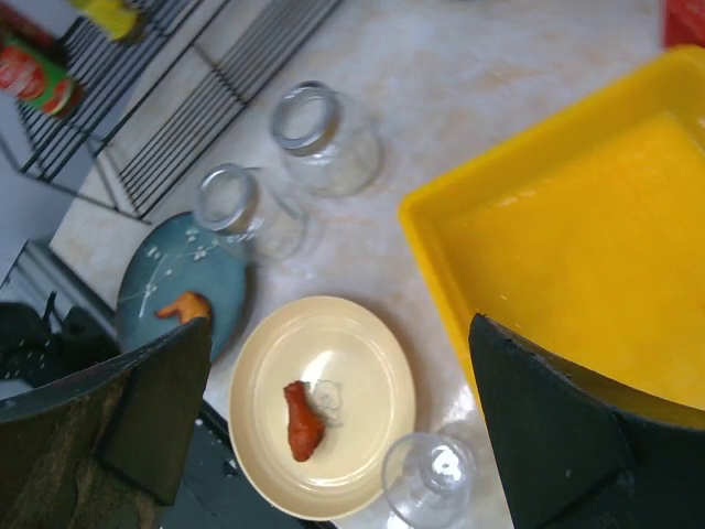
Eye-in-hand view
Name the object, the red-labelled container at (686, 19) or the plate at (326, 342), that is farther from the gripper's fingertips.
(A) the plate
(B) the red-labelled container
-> (B)
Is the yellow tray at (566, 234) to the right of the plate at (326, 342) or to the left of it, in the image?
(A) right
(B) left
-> (A)
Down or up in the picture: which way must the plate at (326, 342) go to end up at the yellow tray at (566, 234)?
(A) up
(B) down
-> (A)
